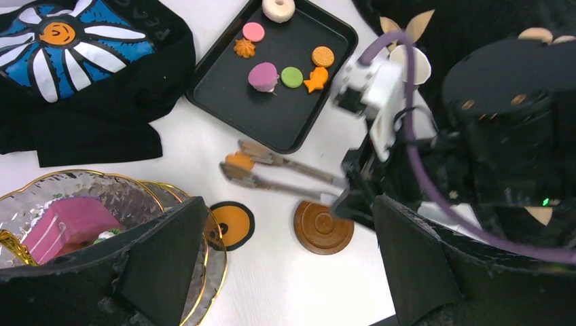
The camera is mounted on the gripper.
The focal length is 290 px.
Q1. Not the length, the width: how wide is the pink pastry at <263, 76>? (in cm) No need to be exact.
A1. 5 centimeters

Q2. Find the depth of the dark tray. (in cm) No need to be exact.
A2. 56 centimeters

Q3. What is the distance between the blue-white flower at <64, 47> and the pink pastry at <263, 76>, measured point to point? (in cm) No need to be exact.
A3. 30 centimeters

